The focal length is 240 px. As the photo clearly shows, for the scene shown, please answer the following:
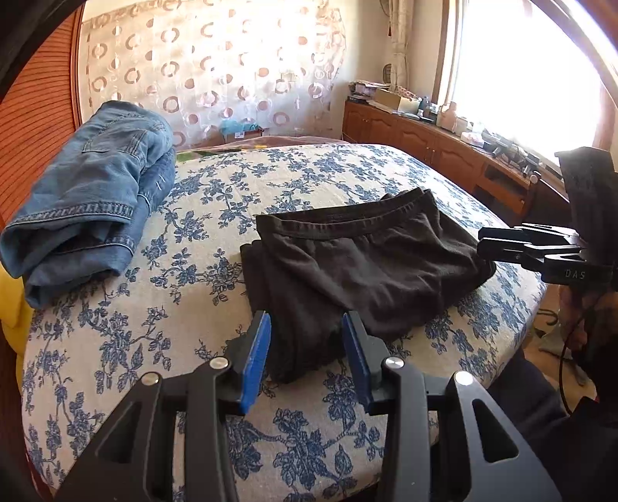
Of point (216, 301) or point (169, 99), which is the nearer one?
point (216, 301)

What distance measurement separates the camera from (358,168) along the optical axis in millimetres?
382

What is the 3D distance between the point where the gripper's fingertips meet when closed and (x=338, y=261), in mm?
52

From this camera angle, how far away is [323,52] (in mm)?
1511

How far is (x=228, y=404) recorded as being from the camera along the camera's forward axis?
0.063 meters

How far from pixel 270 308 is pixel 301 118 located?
2.172 m

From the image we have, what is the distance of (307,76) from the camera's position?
1644 millimetres

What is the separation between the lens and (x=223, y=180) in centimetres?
31.3

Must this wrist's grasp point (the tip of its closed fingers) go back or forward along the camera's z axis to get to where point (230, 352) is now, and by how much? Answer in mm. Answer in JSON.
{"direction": "back", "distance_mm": 45}

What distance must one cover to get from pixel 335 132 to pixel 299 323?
237.5 cm

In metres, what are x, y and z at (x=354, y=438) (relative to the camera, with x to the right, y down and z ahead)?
(0.027, 0.104, 0.104)

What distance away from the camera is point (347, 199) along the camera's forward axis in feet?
0.963

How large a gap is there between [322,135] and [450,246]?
7.329ft

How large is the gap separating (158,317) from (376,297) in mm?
158

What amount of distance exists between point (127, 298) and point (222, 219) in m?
0.130

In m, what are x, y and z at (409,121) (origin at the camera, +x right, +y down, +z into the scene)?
(0.730, -0.973, 1.392)

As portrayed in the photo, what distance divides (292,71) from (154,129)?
196.2 centimetres

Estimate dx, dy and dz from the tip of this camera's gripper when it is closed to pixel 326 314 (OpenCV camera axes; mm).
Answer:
(12, -1, 6)

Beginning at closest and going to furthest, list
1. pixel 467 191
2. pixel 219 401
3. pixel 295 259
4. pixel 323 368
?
1. pixel 219 401
2. pixel 323 368
3. pixel 295 259
4. pixel 467 191

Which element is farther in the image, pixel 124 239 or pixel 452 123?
pixel 452 123

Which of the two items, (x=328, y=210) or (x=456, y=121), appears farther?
(x=456, y=121)

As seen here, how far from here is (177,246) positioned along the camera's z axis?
0.208m

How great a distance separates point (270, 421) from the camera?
0.362 feet

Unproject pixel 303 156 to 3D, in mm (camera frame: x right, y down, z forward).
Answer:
(-7, -177, 398)

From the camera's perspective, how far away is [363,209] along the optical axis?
0.668ft

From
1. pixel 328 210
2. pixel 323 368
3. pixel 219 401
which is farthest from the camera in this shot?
pixel 328 210

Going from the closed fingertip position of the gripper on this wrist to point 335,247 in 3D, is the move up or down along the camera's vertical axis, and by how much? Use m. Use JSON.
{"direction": "up", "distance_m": 0.041}
